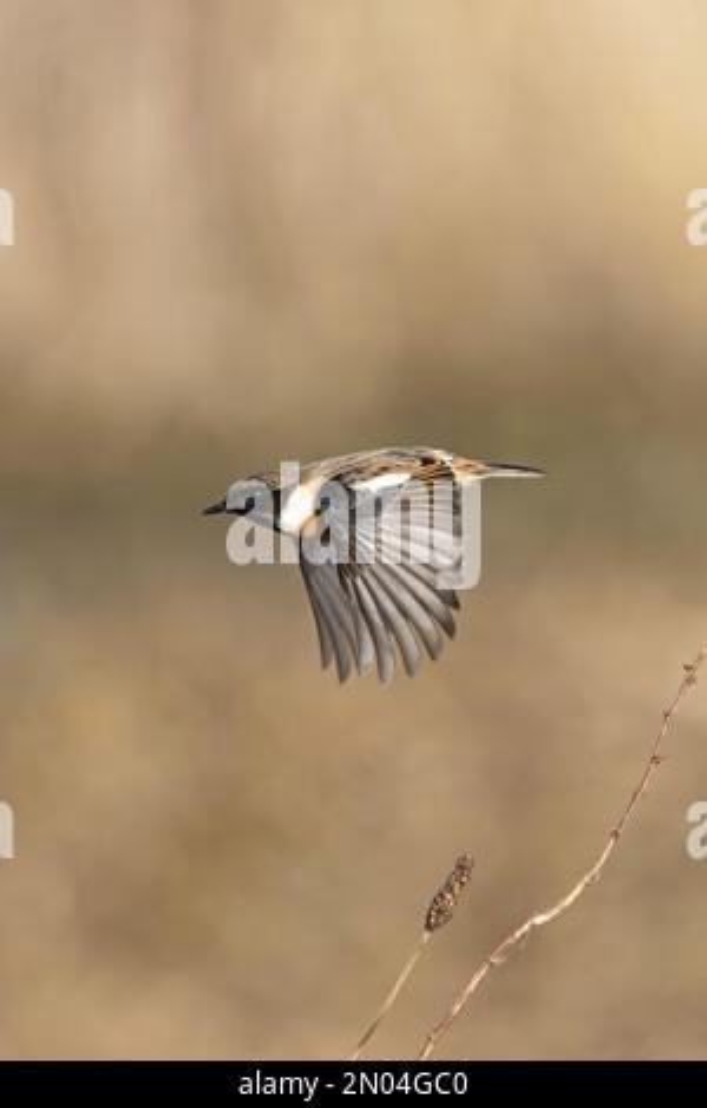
1. Between pixel [366, 569] and the dried seed head @ [448, 894], what's the distance?
[A] 285.8 centimetres
[B] 138.2 centimetres
[C] 66.8 centimetres
[D] 32.3 centimetres
[D]
2. Between the dry plant stem @ [430, 927] and the flying bird @ [373, 548], what's the distance?
[A] 34.7 centimetres
[B] 50.7 centimetres
[A]
3. Between pixel [361, 597] and pixel [390, 649], what's the distance?
[A] 7.0 centimetres
[B] 3.2 centimetres
[C] 2.2 centimetres
[D] 4.7 centimetres
[D]
4. Depth estimate for pixel [390, 649], please.
[A] 190.0 centimetres
[B] 317.5 centimetres
[C] 113.7 centimetres
[C]
5. From where this photo was taken, how far away is the dried seed head?
[A] 88.8 centimetres
[B] 160.6 centimetres
[A]
6. Determine whether the flying bird is located at a distance greater than 200 centimetres from the camera.
[A] Yes
[B] No
[B]
